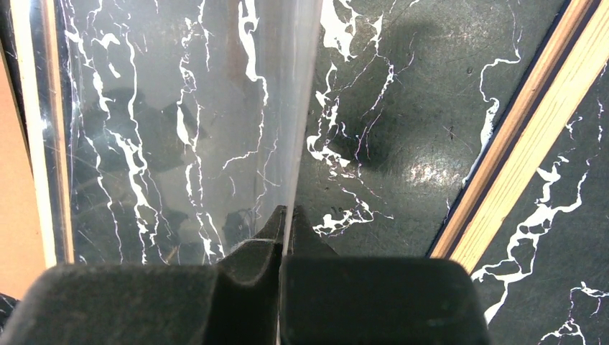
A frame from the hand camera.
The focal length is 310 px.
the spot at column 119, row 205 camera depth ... 0.272 meters
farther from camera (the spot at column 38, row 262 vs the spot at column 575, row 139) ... The spot at column 38, row 262
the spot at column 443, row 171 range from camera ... 0.188 meters
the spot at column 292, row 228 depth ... 0.109 meters
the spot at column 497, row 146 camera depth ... 0.173 meters
